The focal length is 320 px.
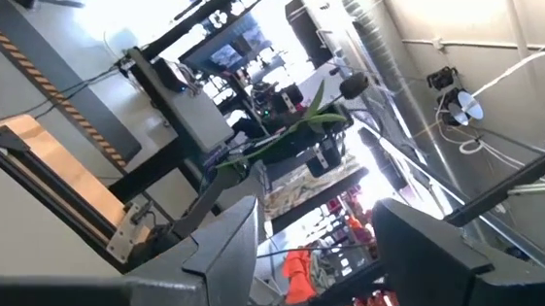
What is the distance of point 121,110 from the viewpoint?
293.4cm

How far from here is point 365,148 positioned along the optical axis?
16.374ft

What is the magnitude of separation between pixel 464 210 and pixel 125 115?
114.41 inches

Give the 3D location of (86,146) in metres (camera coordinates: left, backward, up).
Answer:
(1.276, -2.215, 0.046)

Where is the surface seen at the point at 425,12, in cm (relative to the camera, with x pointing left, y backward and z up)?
(-175.7, -354.1, 162.1)

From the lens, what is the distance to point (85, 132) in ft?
7.479

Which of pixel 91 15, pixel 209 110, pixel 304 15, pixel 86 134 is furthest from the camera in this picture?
pixel 304 15

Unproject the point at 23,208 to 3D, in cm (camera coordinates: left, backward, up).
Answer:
(43.8, -56.8, -9.8)

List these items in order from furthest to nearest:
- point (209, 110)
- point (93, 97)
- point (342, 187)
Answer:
point (342, 187) > point (93, 97) > point (209, 110)

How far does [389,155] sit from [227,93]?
2.892m

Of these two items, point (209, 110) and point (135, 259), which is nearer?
point (135, 259)

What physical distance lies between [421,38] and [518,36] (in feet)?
4.748

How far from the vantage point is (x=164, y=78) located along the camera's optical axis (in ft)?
3.964

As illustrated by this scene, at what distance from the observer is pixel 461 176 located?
13.850 ft

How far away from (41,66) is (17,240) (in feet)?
7.432

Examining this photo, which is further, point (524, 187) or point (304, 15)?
point (304, 15)

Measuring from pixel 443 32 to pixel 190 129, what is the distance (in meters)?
3.412

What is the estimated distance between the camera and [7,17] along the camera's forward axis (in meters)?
2.278

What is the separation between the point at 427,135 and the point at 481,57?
1.477 metres

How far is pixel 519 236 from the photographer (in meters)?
2.783

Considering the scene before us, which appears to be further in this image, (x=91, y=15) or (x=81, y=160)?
(x=91, y=15)

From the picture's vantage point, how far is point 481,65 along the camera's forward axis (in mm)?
3188

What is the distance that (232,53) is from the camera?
136.2 cm
